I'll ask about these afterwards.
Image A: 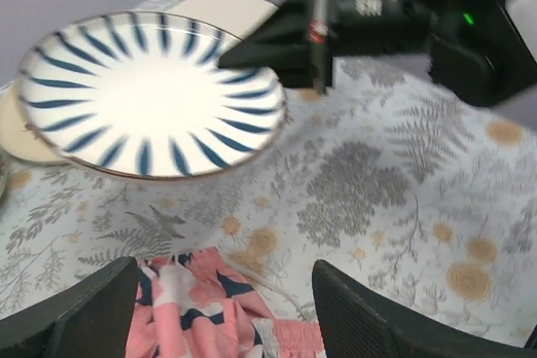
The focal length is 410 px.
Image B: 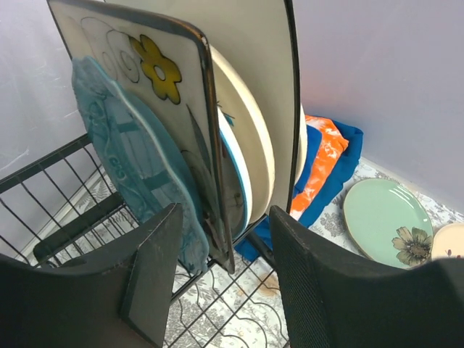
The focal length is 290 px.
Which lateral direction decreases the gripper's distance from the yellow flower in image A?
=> Right.
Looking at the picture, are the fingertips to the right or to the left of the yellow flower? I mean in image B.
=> Right.
